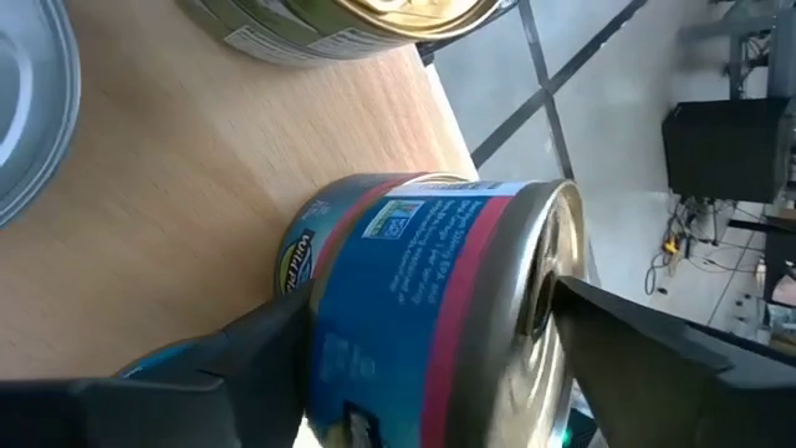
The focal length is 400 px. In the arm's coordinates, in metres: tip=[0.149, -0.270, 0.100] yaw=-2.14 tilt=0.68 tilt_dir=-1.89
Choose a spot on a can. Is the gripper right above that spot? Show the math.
Can: at (435, 253)
Where the gripper would land: (444, 292)
Gap right in the picture ~ -0.014 m
Gap up in the picture ~ 0.016 m
Picture right, in the arm's axes = (cos(yaw), sin(yaw)) = (cos(-2.14), sin(-2.14)) = (-0.539, -0.842)
Picture up, in the arm's axes = (-sin(yaw), cos(yaw)) = (0.842, -0.539)
Move = gap right * picture right + gap up * picture up = -0.014 * (-0.539, -0.842) + 0.016 * (0.842, -0.539) = (0.021, 0.003) m
Goal = tip + move = (0.149, -0.270) + (0.021, 0.003) = (0.170, -0.267) m
Distance to move = sqrt(0.021**2 + 0.003**2) = 0.021 m
Lined up (within 0.02 m)? 0.021 >= 0.02, so no
